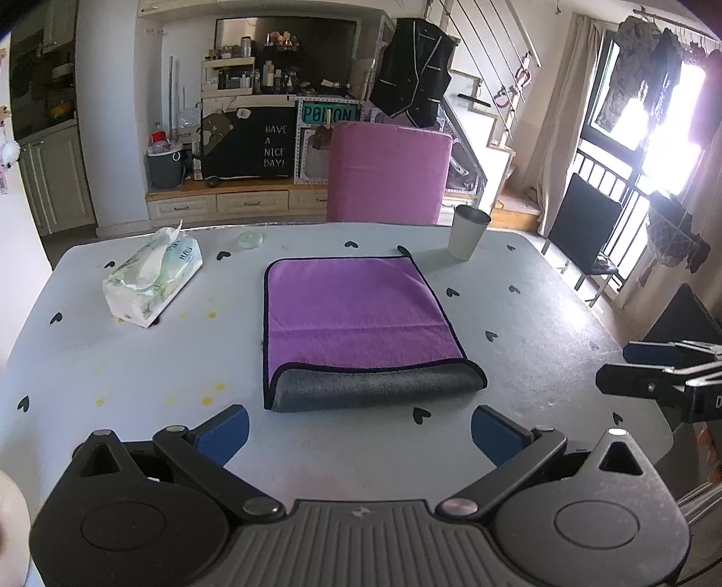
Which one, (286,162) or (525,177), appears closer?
(286,162)

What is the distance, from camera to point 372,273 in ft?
2.01

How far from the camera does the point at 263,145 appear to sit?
186.6cm

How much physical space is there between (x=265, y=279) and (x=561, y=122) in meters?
3.10

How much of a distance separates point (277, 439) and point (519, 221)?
2.94m

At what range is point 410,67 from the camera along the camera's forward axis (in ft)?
5.05

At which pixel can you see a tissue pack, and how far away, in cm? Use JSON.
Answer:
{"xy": [150, 276], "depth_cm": 44.4}

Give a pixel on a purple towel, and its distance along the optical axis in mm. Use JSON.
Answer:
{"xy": [356, 312], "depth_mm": 537}

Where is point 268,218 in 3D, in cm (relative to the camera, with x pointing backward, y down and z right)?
(-215.1, -75.0, -61.8)

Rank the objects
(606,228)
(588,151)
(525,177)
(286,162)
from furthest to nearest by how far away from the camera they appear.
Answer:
1. (525,177)
2. (588,151)
3. (286,162)
4. (606,228)

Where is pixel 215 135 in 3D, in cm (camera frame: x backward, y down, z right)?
(-174.1, -122.9, -91.8)

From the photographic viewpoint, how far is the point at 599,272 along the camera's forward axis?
158.1 centimetres

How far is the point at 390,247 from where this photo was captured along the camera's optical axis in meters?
0.70

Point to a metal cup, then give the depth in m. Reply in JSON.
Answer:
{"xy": [466, 230], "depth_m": 0.648}

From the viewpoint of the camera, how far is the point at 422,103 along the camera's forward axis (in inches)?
67.91

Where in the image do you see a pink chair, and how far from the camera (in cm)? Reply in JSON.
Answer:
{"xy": [387, 171], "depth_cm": 187.8}

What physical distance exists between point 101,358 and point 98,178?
2.07m

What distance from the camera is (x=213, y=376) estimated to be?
417 millimetres

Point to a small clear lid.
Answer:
(252, 240)

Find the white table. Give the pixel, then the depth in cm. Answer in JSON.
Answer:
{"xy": [113, 361], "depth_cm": 39.8}

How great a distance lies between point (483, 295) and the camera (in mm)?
629

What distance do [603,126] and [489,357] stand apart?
201.4cm

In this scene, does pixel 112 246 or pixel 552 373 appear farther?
pixel 112 246
